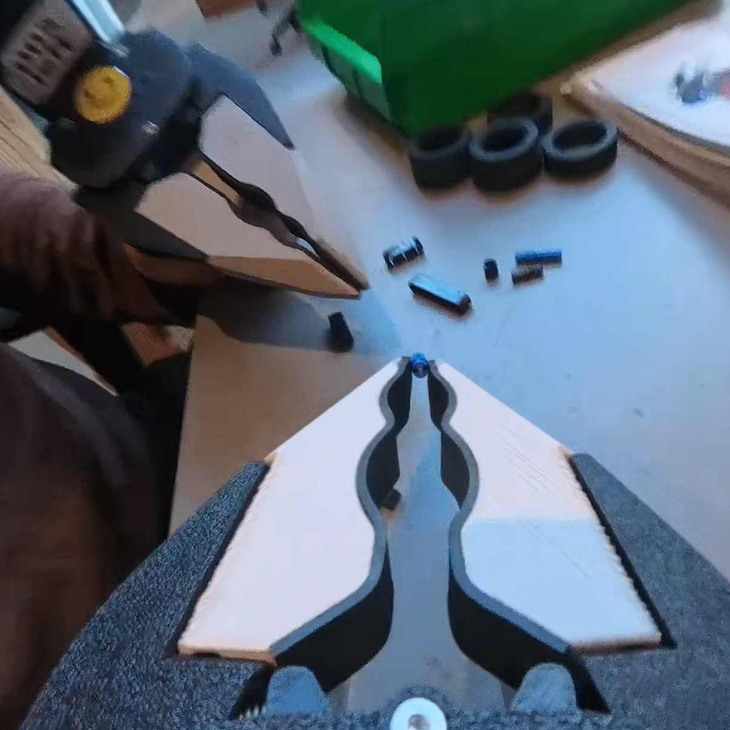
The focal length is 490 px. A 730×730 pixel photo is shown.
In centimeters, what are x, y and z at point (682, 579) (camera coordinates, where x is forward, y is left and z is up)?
(6.4, -4.7, -3.2)

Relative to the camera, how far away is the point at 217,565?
74mm

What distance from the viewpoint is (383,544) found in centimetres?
7.6

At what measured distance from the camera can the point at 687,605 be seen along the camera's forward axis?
6.1cm

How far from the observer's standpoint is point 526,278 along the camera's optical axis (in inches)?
9.84

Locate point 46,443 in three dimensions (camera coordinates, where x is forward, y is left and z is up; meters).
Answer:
(0.297, 0.176, -0.047)

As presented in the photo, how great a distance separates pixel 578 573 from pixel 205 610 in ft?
0.177

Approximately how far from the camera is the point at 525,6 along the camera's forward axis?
333 millimetres

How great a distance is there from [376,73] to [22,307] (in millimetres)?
308

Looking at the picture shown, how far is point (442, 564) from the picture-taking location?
0.173 m

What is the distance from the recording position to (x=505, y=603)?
0.064 m

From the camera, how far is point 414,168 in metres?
0.332

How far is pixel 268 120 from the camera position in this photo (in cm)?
22.2

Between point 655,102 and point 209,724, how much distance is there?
0.351 metres

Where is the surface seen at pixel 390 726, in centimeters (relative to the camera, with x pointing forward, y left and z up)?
(4.9, -0.3, -3.9)

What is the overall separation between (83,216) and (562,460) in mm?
345
